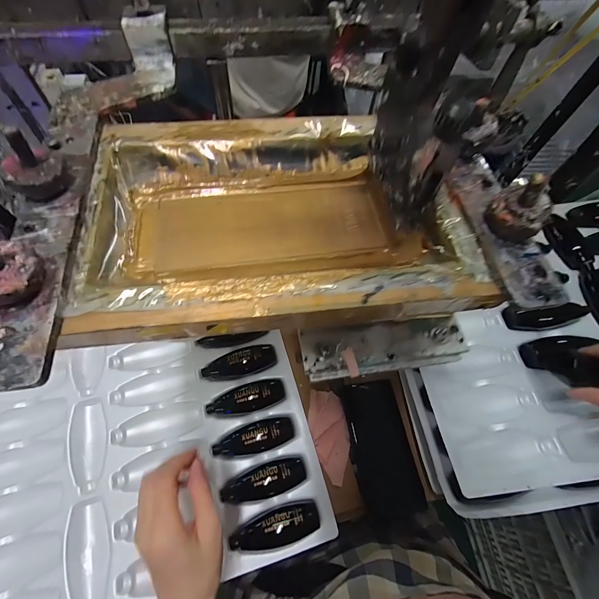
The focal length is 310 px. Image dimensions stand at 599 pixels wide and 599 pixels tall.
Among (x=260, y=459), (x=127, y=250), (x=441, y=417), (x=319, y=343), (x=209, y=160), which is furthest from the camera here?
(x=260, y=459)

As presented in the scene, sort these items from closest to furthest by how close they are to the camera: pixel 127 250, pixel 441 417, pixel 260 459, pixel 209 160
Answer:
1. pixel 127 250
2. pixel 209 160
3. pixel 441 417
4. pixel 260 459

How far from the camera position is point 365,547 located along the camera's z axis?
391 millimetres

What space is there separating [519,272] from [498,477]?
0.262 m

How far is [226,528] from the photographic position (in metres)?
0.348

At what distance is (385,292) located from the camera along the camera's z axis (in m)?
0.170

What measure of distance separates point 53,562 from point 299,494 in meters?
0.274

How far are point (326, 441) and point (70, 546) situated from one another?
31.2cm

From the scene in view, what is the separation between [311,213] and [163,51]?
0.175 metres

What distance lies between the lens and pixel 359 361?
252 millimetres

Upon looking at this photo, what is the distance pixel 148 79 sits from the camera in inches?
9.53

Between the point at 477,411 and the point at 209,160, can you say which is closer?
the point at 209,160

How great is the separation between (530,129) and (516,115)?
1.012 ft

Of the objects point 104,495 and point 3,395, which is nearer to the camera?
point 104,495

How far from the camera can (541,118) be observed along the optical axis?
524 millimetres

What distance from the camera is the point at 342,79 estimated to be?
25.7 centimetres

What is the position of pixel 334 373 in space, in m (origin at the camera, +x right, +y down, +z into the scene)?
(0.028, 0.060, 0.249)

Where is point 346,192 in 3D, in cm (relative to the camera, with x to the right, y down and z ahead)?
(3.5, -7.9, 23.3)

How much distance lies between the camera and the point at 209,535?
25.2cm

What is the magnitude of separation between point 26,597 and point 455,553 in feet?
1.794

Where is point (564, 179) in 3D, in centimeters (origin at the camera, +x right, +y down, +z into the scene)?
(46.1, -20.7, 55.6)

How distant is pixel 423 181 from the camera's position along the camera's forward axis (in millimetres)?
156

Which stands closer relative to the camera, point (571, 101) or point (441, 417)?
point (441, 417)
